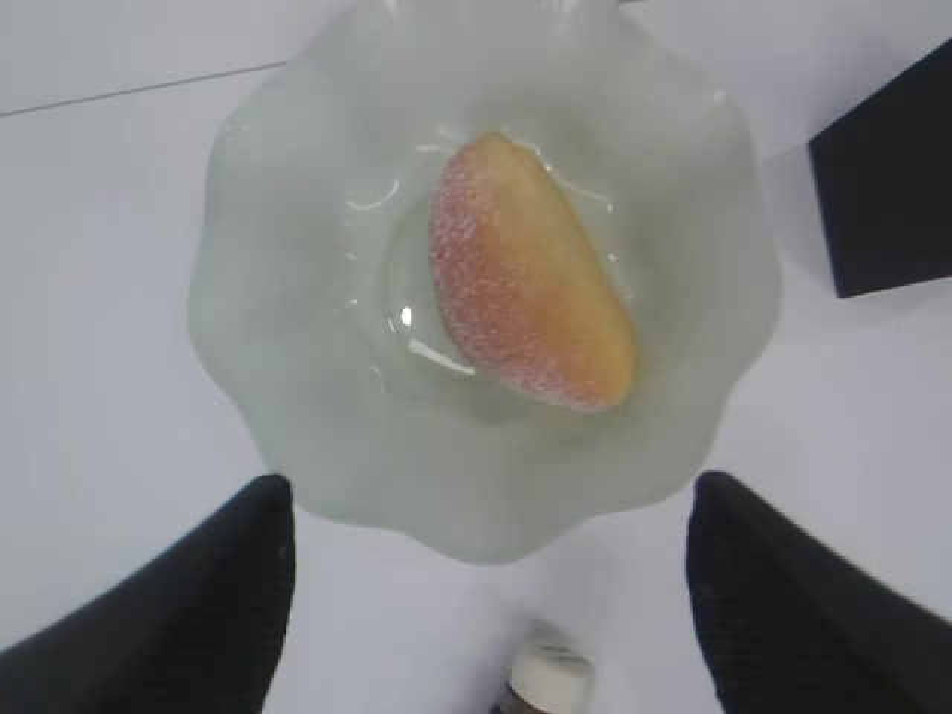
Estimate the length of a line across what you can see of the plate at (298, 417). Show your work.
Physical span ≈ 22.3 cm
Opposite edges: (192, 281), (780, 281)
Apparent span = 780 − 192 = 588 px
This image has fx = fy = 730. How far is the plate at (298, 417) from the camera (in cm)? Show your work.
Distance = focal length × physical span ÷ apparent span = 730 × 22.3 ÷ 588 = 27.7 cm
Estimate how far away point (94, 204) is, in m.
0.34
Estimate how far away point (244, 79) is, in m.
0.34
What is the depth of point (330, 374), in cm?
31.2
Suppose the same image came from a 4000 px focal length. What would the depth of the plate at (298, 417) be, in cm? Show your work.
Distance = focal length × physical span ÷ apparent span = 4000 × 22.3 ÷ 588 = 151.7 cm
